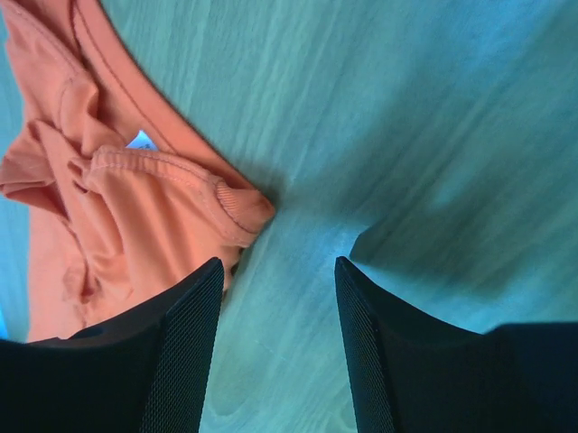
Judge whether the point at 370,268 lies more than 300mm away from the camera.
no

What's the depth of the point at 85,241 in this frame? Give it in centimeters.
25.7cm

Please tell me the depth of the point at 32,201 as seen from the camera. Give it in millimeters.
247mm

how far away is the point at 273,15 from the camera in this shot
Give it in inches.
5.2in

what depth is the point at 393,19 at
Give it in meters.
0.110m

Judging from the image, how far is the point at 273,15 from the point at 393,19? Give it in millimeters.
47mm

